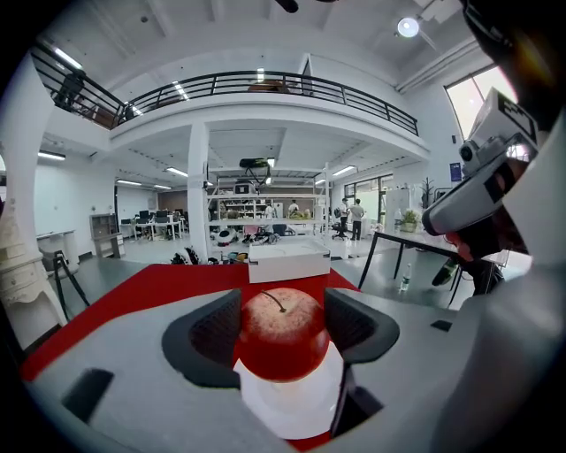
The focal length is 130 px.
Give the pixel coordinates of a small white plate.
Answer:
[287, 403]

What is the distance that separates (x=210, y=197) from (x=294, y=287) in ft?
6.638

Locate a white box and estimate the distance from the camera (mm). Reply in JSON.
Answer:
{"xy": [289, 264], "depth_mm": 364}

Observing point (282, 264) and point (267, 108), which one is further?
point (267, 108)

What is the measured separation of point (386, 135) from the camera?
2.051 m

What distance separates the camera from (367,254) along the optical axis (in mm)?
2936

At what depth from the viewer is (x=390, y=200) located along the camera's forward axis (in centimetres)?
359.0

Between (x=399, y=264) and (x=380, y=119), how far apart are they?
274.2cm

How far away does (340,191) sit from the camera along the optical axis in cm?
550.5

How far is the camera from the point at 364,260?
226.0 centimetres

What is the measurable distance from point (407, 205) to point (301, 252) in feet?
14.288

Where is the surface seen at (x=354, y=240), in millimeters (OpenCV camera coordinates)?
(2665, 577, 4652)

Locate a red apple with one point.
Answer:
[284, 332]

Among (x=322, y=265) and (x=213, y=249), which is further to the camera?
(x=213, y=249)

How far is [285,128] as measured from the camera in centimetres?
242.8

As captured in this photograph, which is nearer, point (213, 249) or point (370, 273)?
point (370, 273)

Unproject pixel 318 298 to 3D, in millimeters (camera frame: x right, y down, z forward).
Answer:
(84, 174, 287)

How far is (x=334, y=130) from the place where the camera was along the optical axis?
2000 millimetres

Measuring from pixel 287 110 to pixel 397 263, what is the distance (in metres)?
2.817

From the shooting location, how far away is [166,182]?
15.215 ft
